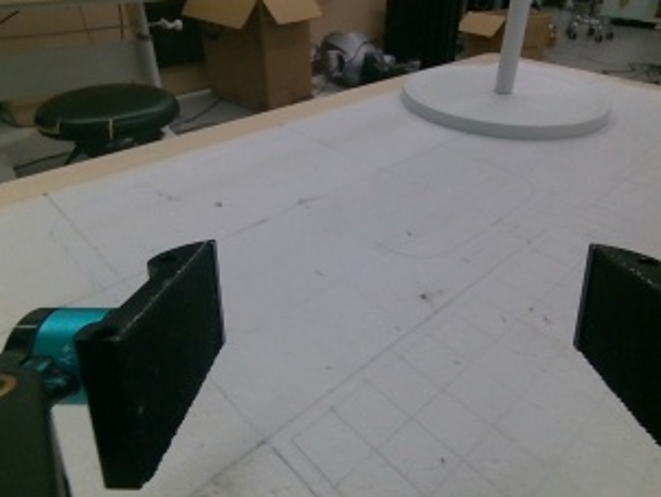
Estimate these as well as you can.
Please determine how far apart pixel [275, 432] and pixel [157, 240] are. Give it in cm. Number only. 15.6
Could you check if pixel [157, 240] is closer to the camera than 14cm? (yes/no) no
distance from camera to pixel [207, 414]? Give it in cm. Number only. 18.8
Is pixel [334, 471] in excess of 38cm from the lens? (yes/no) no
